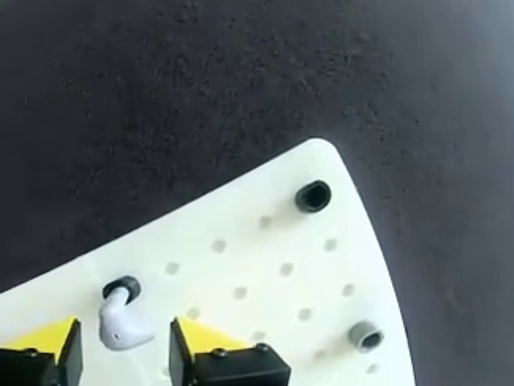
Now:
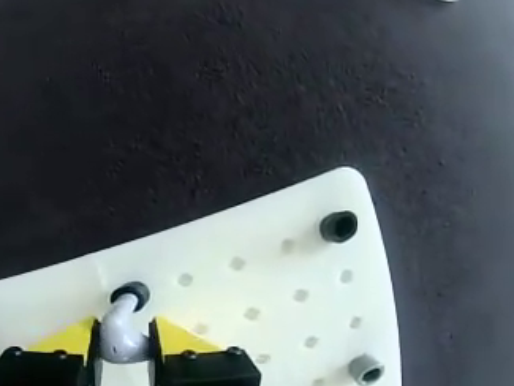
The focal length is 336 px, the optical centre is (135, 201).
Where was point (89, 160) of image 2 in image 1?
[71, 169]
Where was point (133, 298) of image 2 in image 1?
[124, 291]
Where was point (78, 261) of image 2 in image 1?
[71, 265]
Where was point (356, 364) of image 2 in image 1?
[355, 331]
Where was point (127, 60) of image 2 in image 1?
[95, 71]
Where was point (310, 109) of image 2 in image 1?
[273, 89]
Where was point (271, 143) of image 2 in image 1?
[238, 127]
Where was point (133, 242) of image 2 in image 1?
[119, 239]
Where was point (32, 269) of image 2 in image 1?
[33, 277]
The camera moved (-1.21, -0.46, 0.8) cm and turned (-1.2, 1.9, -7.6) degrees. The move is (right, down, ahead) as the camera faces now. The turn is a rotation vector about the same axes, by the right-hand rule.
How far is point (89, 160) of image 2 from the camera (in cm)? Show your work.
In image 1: (71, 169)
Lens distortion: small
Corrected for the turn = (71, 169) rotated by (1.2, -1.9, 7.6) degrees = (65, 153)
Disparity in x = 65 − 89 = -24 px
Pixels from centre = 65 − 135 = -70 px
Depth = (focal length × move right − pixels from centre × move ahead) / disparity = (336 × (-1.21) − (-70) × 0.8) / (-24) = (-406.56 − (-56)) / (-24) = -350.56 / (-24) = 14.6 cm
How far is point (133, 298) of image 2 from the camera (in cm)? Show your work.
In image 1: (124, 291)
Lens distortion: small
Corrected for the turn = (124, 291) rotated by (1.2, -1.9, 7.6) degrees = (102, 281)
Disparity in x = 102 − 133 = -31 px
Pixels from centre = 102 − 135 = -33 px
Depth = (focal length × move right − pixels from centre × move ahead) / disparity = (336 × (-1.21) − (-33) × 0.8) / (-31) = (-406.56 − (-26.4)) / (-31) = -380.16 / (-31) = 12.3 cm
